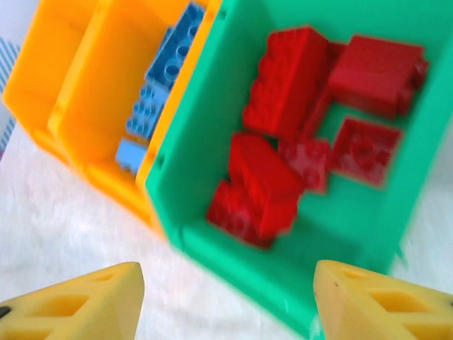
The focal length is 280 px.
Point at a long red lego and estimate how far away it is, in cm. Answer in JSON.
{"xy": [284, 90], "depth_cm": 16.1}
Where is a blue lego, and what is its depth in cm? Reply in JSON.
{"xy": [131, 152], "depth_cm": 23.4}
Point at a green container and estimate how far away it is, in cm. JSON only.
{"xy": [354, 226], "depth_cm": 16.7}
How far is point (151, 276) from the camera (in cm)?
24.4
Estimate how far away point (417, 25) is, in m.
0.131
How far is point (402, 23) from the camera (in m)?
0.135
